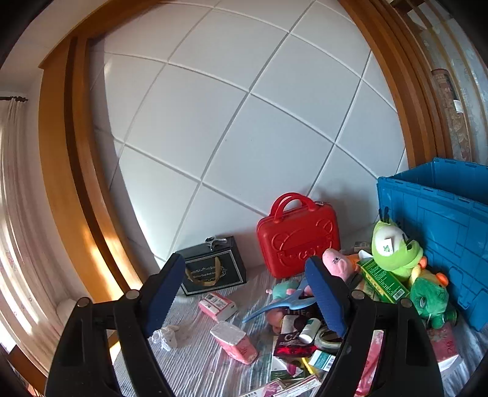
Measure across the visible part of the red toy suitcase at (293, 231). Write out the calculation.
Real size ≈ 29.9 cm
Opposite edges: (261, 252), (333, 208)
Size in pixels = √((333 - 261)² + (252 - 208)²) = 84 px
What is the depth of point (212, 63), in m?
0.626
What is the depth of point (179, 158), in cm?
72.1
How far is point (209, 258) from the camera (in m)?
0.687
